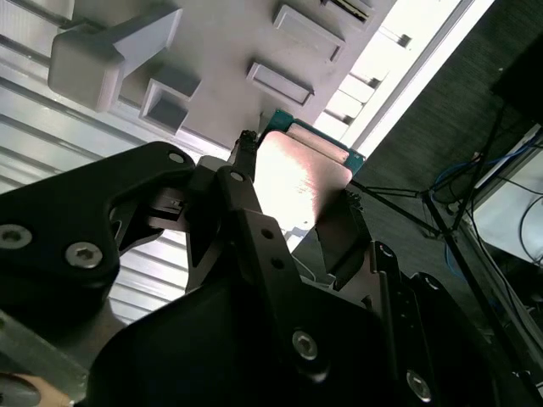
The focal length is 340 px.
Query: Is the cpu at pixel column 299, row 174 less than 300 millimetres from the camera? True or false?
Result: True.
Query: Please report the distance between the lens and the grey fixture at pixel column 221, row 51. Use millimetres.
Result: 279
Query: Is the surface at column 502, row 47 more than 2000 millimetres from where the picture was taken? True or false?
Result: False.
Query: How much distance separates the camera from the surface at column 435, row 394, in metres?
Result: 0.067
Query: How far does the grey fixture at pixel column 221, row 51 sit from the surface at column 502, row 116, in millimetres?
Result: 1220
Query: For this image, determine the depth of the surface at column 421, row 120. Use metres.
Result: 1.183
